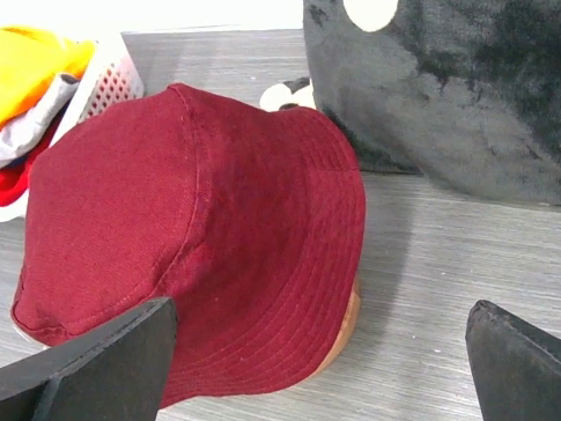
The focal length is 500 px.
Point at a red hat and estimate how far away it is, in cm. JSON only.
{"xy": [194, 208], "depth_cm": 23.6}
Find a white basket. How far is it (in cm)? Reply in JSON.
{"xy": [110, 73], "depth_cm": 53.7}
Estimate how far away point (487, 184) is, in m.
0.39
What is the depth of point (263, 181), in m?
0.27
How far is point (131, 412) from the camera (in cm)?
11.7
